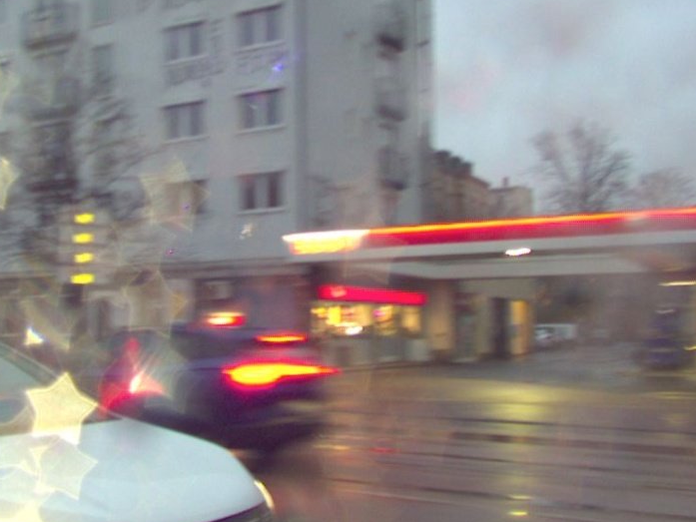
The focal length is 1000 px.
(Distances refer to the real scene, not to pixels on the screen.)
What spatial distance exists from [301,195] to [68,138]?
7970mm

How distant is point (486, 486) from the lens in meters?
10.3

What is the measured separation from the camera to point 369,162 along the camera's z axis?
39361mm

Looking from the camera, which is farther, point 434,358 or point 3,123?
point 434,358

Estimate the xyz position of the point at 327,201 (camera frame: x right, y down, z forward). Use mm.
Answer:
(-794, -2001, 35299)

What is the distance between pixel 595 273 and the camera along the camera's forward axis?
4157 cm

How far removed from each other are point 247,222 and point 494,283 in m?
19.9

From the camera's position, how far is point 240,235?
34.6 metres

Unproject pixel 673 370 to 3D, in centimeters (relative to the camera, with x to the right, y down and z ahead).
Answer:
(982, 338, 3406)

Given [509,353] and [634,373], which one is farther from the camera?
[509,353]

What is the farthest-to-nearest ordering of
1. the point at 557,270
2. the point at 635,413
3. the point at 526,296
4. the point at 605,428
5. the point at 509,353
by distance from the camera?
the point at 526,296
the point at 509,353
the point at 557,270
the point at 635,413
the point at 605,428

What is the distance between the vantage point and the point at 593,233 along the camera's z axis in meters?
29.0

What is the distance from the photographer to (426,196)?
44818 mm

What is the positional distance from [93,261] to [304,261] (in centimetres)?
704

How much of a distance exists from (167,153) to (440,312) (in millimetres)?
14563

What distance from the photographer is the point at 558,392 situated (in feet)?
86.3

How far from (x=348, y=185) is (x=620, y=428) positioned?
19.1 meters

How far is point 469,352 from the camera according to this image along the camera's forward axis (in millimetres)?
47127

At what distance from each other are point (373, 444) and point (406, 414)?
7204mm

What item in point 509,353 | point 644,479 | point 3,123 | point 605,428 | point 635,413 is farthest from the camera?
point 509,353

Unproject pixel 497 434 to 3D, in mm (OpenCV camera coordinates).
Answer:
(2361, 2776, 17222)

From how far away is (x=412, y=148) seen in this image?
4434 cm

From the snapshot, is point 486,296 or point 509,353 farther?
point 509,353
